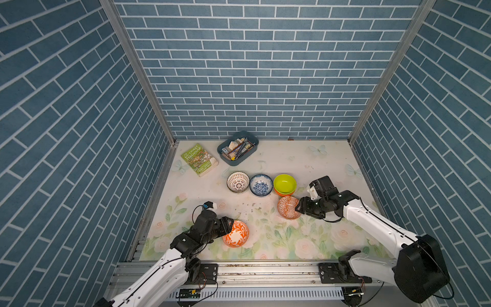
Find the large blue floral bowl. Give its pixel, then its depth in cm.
(260, 185), 98.8 cm
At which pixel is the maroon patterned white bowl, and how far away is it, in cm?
(237, 182), 99.5 cm
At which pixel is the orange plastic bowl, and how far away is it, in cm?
(280, 194), 91.7 cm
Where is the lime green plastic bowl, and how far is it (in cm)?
(284, 184), 98.5 cm
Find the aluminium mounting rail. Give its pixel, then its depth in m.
(231, 274), 0.763 m
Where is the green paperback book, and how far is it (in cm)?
(201, 162), 107.7 cm
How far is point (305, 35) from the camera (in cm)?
80.2
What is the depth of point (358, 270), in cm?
61.5
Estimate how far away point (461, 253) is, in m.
0.614
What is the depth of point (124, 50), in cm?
81.3
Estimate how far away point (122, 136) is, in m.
0.798
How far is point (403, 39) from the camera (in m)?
0.806
